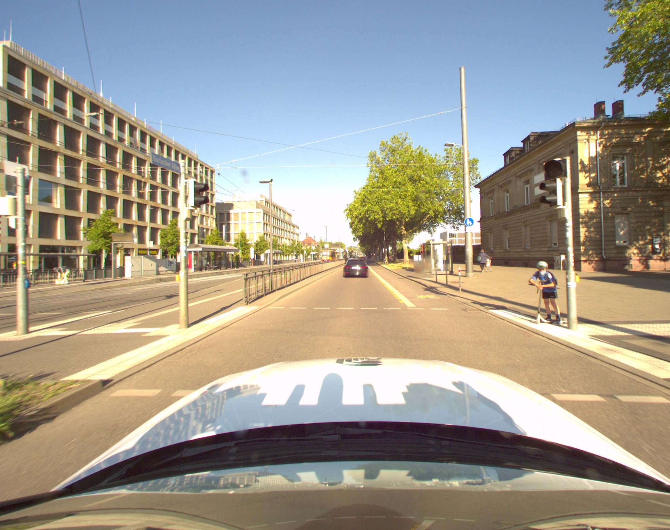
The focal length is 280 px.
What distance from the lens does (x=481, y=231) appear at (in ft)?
107

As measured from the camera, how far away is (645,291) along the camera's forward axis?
30.7 ft

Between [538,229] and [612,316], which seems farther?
[538,229]

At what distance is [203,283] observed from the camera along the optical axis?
19.4m

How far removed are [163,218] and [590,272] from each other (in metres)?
60.9

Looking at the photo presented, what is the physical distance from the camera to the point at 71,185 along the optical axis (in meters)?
37.3

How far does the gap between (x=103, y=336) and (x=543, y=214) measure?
2662 centimetres

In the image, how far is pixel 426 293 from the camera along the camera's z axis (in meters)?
11.4

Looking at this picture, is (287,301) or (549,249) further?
(549,249)

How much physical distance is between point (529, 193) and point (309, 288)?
22.7 meters

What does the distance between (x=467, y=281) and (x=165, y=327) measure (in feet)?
45.1

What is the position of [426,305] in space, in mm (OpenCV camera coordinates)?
(2850, 1229, 8440)

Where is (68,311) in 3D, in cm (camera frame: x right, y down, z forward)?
(-843, 145, 965)

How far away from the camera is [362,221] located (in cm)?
3650

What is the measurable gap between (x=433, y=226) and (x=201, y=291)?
37.5 metres

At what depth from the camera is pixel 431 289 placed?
1255 cm

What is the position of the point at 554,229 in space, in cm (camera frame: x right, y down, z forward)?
(1705, -271, 2017)

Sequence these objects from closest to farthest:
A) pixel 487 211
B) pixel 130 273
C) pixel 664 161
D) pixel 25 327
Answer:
pixel 25 327 → pixel 664 161 → pixel 130 273 → pixel 487 211

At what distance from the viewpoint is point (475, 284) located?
13.3 metres

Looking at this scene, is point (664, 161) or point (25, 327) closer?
point (25, 327)

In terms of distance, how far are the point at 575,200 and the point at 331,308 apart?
19745 mm

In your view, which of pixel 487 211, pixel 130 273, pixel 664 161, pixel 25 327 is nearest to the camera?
pixel 25 327

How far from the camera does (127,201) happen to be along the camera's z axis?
150ft
